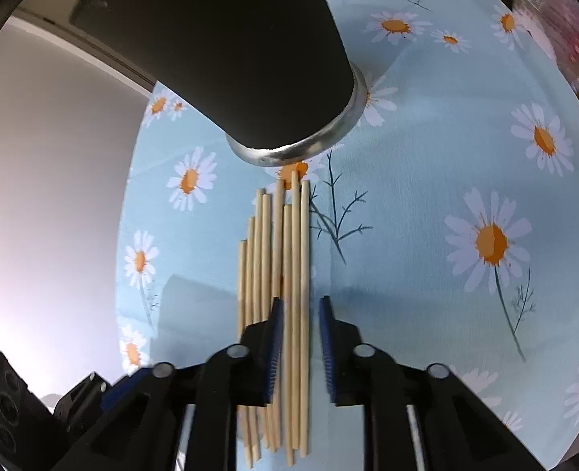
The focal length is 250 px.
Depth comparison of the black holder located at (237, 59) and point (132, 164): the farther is point (132, 164).
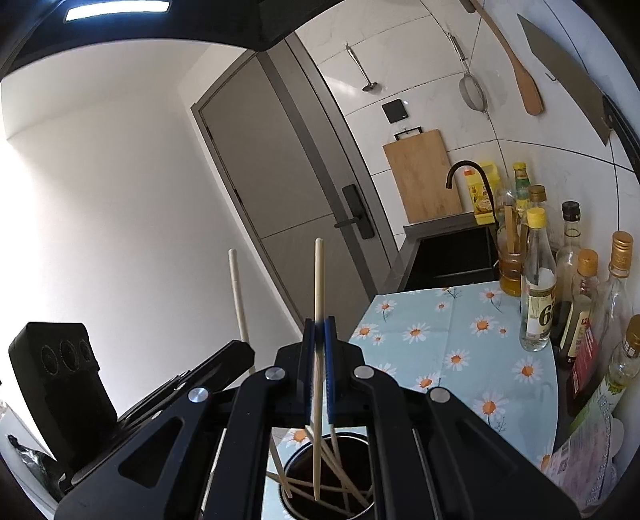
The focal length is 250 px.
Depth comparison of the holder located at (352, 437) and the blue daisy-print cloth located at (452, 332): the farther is the blue daisy-print cloth.
